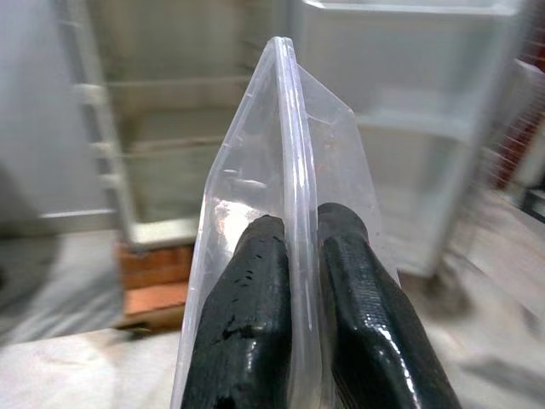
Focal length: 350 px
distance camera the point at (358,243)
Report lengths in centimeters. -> 7.0
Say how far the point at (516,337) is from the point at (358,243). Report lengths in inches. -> 47.2
